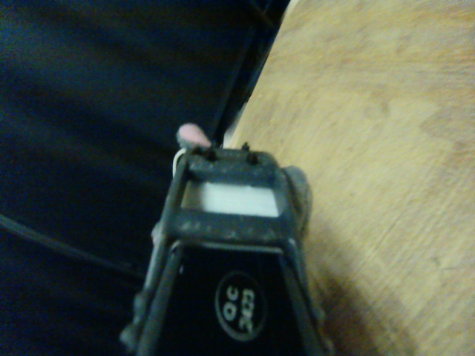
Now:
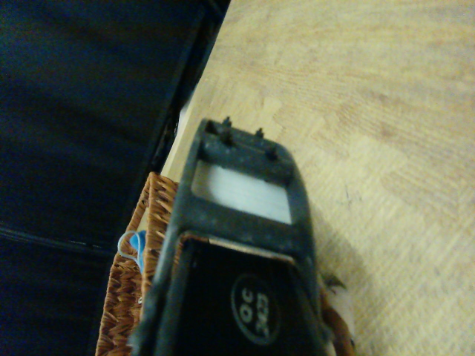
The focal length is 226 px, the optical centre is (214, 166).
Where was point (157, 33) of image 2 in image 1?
[205, 48]
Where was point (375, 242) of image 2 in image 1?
out of view
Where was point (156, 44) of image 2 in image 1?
[203, 60]
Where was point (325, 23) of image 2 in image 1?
out of view
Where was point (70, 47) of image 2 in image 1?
[115, 65]
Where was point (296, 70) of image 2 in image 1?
[457, 53]
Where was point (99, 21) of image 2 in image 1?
[145, 38]
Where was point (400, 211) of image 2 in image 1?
out of view
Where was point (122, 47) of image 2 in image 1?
[167, 64]
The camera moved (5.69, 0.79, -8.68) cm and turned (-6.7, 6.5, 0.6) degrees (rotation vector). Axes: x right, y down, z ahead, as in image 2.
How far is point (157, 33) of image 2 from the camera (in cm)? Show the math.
Match in image 1: (205, 48)
Lens distortion: small
Corrected for the turn = (205, 48) rotated by (6.7, -6.5, -0.6) degrees = (176, 11)
Parallax in y = 11 - 33 = -22 px
Pixels from centre = 11 - 166 = -155 px
Depth = (focal length * move down - pixels from centre * move ahead) / parallax = (226 * 0.79 - (-155) * (-8.68)) / (-22) = (178.54 - 1345.4) / (-22) = -1166.86 / (-22) = 53.0 cm
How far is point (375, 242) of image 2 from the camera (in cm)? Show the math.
Match in image 1: out of view, so can't triangulate
Depth ≈ 12.3 cm
